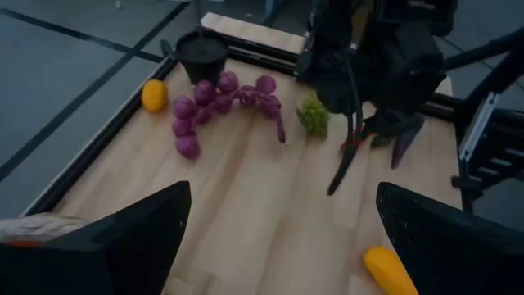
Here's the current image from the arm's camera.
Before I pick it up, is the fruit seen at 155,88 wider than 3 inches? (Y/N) N
